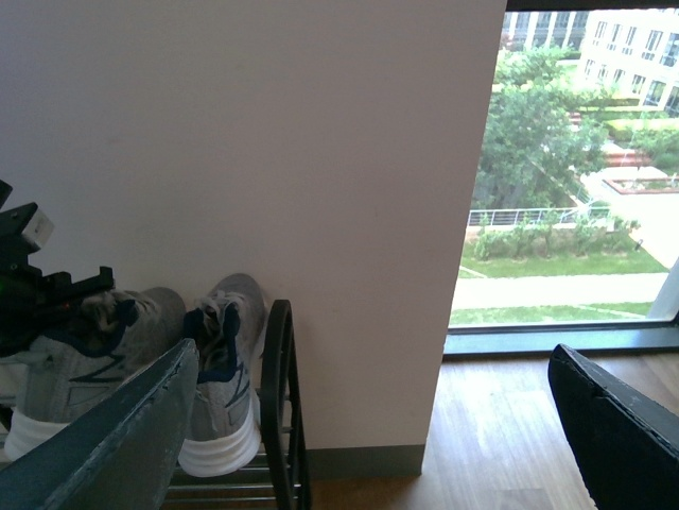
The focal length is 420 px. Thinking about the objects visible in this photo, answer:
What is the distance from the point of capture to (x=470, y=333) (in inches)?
50.80

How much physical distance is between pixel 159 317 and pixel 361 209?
0.270 meters

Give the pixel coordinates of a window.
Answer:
(573, 159)

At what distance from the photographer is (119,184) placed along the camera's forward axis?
0.514m

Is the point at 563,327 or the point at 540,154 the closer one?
the point at 540,154

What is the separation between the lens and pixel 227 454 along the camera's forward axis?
368 millimetres

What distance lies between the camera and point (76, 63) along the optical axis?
1.467 ft

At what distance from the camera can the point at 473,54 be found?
18.00 inches

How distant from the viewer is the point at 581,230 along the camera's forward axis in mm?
1088

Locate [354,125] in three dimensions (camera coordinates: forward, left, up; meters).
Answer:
(0.492, -0.018, 0.156)

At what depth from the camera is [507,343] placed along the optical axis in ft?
4.107

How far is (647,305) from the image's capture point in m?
1.242

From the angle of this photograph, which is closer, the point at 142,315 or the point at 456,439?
the point at 142,315

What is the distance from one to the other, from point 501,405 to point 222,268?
2.817 ft

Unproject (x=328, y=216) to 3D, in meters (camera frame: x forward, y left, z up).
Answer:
(0.547, 0.015, 0.056)

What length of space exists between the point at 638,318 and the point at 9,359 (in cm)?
152.9

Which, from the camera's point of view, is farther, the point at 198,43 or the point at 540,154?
the point at 540,154

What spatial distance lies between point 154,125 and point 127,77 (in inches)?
2.18
